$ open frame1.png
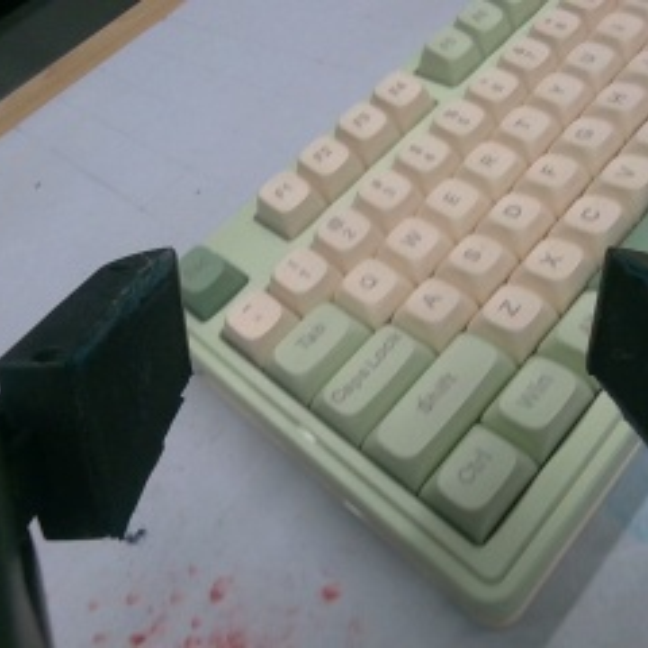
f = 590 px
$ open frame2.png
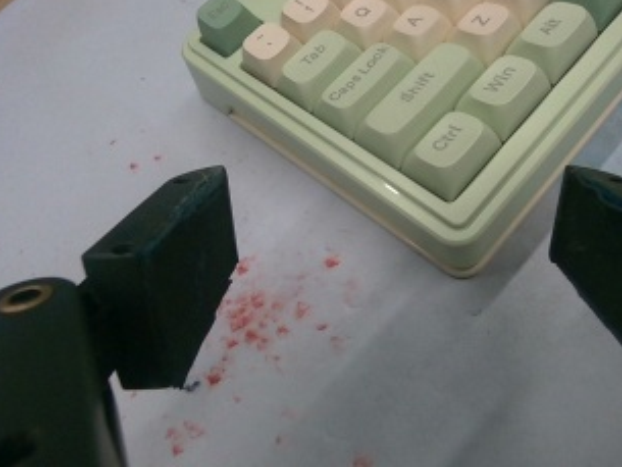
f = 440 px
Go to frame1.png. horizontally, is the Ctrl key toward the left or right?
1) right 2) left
1
